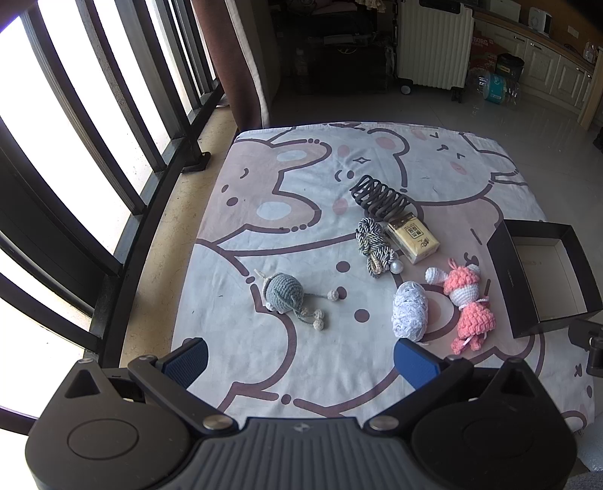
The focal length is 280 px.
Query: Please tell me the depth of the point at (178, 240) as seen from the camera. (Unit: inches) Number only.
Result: 22.9
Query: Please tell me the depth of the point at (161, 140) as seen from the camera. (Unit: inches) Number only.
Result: 22.9
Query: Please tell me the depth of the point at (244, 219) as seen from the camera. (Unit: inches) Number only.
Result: 20.1
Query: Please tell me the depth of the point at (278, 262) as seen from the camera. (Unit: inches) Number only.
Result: 17.7
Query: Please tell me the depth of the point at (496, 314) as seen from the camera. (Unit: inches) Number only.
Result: 14.1
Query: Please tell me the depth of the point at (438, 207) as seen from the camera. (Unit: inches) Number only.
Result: 18.5
